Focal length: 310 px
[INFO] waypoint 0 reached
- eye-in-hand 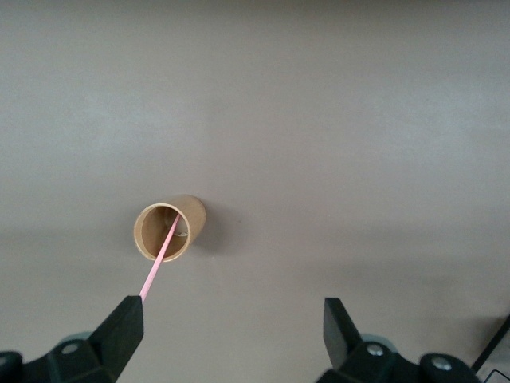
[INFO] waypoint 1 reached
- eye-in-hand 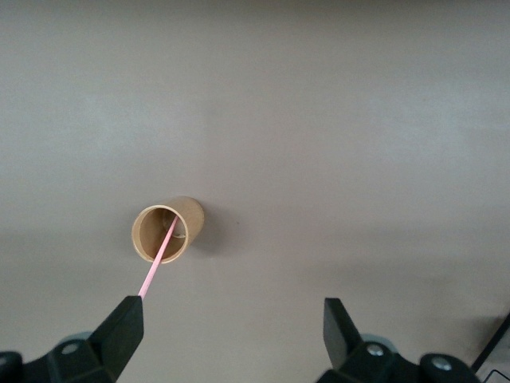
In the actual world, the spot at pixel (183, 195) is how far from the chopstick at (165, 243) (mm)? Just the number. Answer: 119
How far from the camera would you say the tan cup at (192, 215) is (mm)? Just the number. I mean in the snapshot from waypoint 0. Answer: 455
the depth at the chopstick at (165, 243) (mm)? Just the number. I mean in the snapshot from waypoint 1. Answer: 439
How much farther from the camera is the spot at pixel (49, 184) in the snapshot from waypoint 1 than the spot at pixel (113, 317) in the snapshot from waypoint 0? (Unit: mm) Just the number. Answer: 406
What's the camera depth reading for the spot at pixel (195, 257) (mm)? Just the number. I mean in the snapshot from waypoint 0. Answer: 549
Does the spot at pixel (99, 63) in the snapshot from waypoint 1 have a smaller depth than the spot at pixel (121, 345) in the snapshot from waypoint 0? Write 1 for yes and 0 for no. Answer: 0
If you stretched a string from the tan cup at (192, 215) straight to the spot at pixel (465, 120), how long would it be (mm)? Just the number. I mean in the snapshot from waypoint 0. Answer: 482
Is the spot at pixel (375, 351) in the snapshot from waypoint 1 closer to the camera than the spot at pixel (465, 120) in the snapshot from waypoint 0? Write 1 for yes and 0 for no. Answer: 1
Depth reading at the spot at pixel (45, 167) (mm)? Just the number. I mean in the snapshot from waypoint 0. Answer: 529
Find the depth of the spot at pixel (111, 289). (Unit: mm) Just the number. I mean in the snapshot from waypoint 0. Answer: 557
